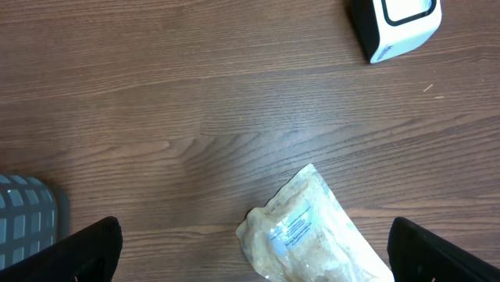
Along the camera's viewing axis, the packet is 328mm out.
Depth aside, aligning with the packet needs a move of 70mm right and 192mm down.
